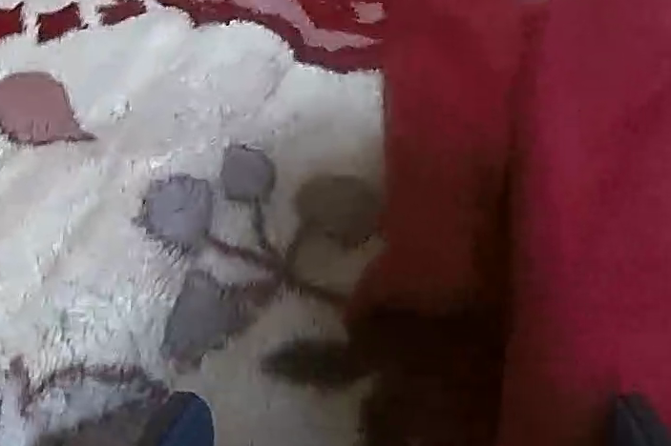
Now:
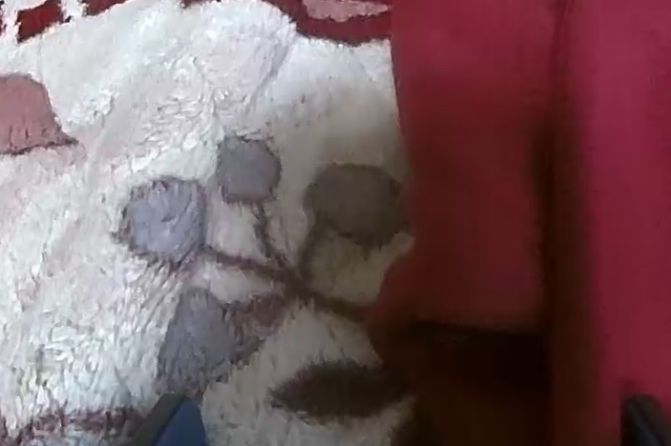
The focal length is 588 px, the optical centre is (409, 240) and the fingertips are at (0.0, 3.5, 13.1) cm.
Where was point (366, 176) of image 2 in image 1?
[349, 186]
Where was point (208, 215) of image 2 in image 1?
[213, 210]
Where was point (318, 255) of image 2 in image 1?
[305, 249]
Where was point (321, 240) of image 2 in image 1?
[308, 237]
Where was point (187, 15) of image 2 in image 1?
[196, 34]
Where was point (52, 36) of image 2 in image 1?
[71, 41]
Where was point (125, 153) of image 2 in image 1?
[144, 151]
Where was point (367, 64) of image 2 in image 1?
[353, 90]
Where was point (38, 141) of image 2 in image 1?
[58, 135]
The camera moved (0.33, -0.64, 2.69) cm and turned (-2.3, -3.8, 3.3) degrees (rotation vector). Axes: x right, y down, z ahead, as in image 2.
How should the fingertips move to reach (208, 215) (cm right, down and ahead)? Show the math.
In image 1: (213, 210)
Lens distortion: small
Without the rotation = (213, 210) rotated by (2.3, 3.8, -3.3) degrees = (253, 197)
Shift in x = 253 - 208 = 45 px
Pixels from centre = 253 - 409 = -156 px
Depth = (focal length × move right - pixels from centre × move ahead) / shift = (588 × 0.33 - (-156) × 2.69) / 45 = (194.04 - (-419.64)) / 45 = 613.68 / 45 = 13.6 cm
Right of the camera ≈ -4.8 cm
Down from the camera ≈ -0.6 cm
From the fingertips = (right, down, depth) - fingertips = (-4.8, -0.6, 13.6) - (0.0, 3.5, 13.1) = (-4.8, -4.1, 0.5) cm
Between the fingers? no
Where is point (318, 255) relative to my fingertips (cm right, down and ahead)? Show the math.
In image 1: (305, 249)
Lens distortion: small
Without the rotation = (305, 249) rotated by (2.3, 3.8, -3.3) degrees = (345, 230)
Shift in x = 345 - 318 = 27 px
Pixels from centre = 345 - 409 = -64 px
Depth = (focal length × move right - pixels from centre × move ahead) / shift = (588 × 0.33 - (-64) × 2.69) / 27 = (194.04 - (-172.16)) / 27 = 366.2 / 27 = 13.6 cm
Right of the camera = (x - centre x) × depth / focal length = (318 - 409) × 13.6 / 588 = -2.1 cm
Down from the camera = (y - centre y) × depth / focal length = (255 - 240) × 13.6 / 588 = 0.3 cm
From the fingertips = (right, down, depth) - fingertips = (-2.1, 0.3, 13.6) - (0.0, 3.5, 13.1) = (-2.1, -3.2, 0.5) cm
Between the fingers? no
